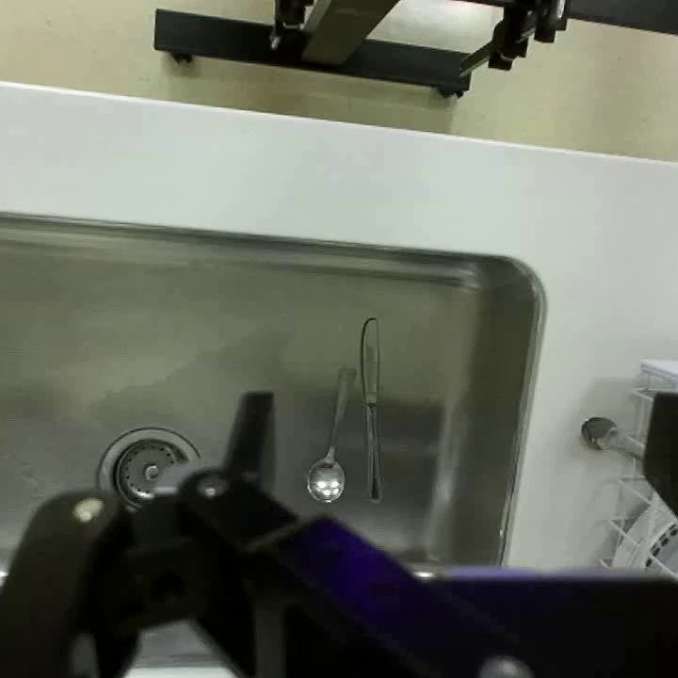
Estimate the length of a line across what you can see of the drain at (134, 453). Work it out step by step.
Real span ≈ 6.2 cm
Opposite edges: (120, 437), (157, 479)
Span in pixels = √((157 - 120)² + (479 - 437)²) = 56 px
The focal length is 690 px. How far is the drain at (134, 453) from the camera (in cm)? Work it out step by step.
Distance = focal length × real span / span in pixels = 690 × 6.2 / 56 = 76.4 cm
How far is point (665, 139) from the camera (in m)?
1.729
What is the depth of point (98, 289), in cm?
70.8
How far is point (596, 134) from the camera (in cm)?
169.4
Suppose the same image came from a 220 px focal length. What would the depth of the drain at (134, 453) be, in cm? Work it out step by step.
Distance = focal length × real span / span in pixels = 220 × 6.2 / 56 = 24.4 cm
